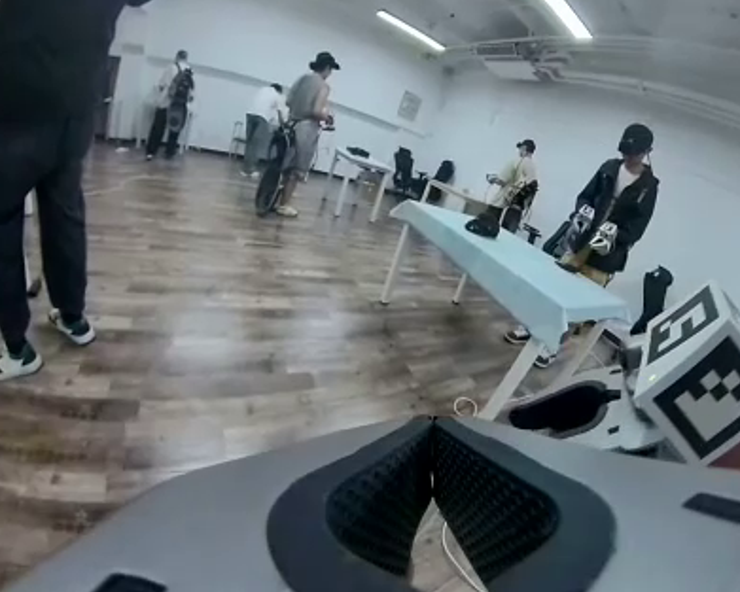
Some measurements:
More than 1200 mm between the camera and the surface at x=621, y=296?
Yes
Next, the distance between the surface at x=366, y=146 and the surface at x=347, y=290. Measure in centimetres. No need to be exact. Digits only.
450
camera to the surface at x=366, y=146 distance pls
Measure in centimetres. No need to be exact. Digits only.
544
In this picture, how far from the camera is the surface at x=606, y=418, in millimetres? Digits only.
143
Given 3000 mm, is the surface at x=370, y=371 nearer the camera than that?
Yes
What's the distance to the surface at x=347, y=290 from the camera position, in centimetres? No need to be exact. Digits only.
209
